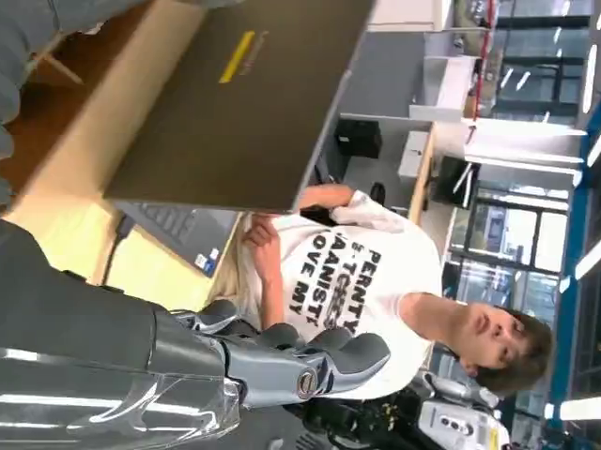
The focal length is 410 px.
So how far away from us is the laptop at (244, 104) in this picture? Measure in inches. Leave out the unit.
15.0
What distance is point (376, 301) from the camera at? Measure in inches. Leave out the unit.
41.0
Is point (385, 197) more in the foreground than point (191, 102)? Return a boolean.
false
what depth is point (59, 169) at
Measure in inches. Leave out the unit.
14.8
